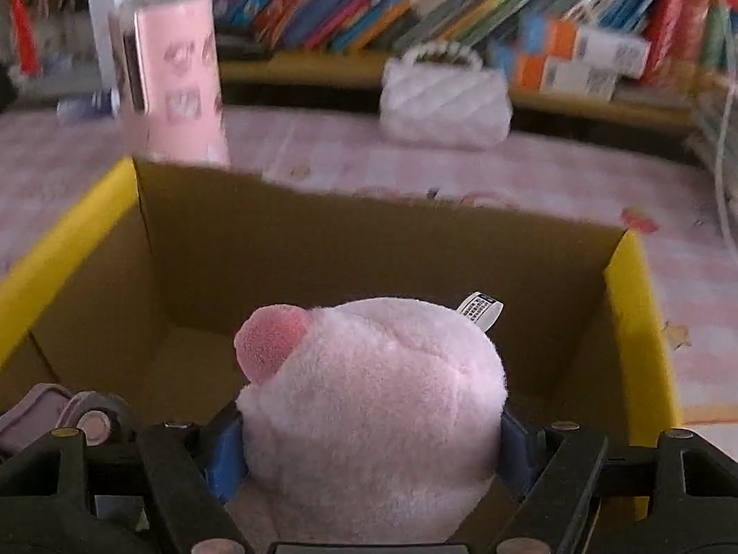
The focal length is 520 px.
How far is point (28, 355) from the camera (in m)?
0.177
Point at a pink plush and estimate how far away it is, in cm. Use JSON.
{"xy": [367, 413], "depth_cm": 9.9}
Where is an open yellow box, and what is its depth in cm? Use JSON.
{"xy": [638, 343], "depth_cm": 16.7}
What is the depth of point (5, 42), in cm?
68.1
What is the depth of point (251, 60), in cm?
56.2
